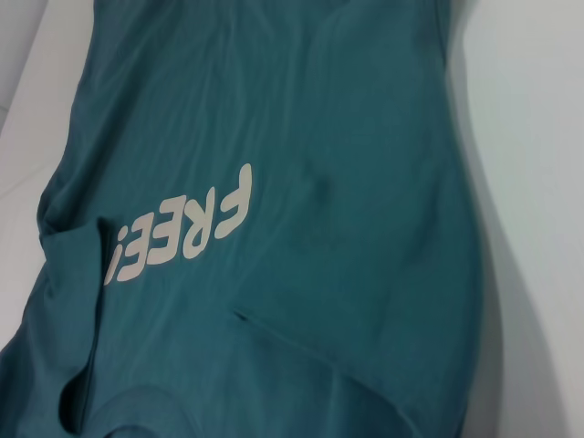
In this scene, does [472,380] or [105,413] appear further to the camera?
[105,413]

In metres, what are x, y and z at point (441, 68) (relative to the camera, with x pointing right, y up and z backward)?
(0.071, 0.075, -0.272)

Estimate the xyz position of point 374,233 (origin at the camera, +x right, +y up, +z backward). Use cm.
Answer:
(3.7, -0.6, -26.3)

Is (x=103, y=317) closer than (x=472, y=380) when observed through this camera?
No

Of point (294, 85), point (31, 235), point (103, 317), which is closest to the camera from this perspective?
point (294, 85)

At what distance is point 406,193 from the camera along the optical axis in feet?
0.852

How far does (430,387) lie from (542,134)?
0.114 m

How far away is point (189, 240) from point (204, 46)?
0.643 ft

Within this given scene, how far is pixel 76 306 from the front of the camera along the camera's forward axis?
45.4 centimetres

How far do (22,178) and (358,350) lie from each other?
64.1cm

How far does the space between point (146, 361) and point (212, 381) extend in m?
0.076

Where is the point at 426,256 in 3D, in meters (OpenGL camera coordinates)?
(0.056, -0.015, -0.241)

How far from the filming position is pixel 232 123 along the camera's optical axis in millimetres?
402

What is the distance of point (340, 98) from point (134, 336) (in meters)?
0.215

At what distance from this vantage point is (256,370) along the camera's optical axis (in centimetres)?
28.5

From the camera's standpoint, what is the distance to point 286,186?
0.325 meters

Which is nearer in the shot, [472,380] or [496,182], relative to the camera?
[472,380]

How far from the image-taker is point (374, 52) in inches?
12.22

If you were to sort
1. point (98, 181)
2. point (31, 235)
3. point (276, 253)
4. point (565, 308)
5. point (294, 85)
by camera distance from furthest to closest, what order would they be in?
point (31, 235) → point (98, 181) → point (294, 85) → point (276, 253) → point (565, 308)

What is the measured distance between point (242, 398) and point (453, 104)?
0.181 m

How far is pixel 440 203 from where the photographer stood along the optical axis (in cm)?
24.7

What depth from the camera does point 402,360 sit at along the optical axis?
228mm

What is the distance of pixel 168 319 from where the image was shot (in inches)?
14.27
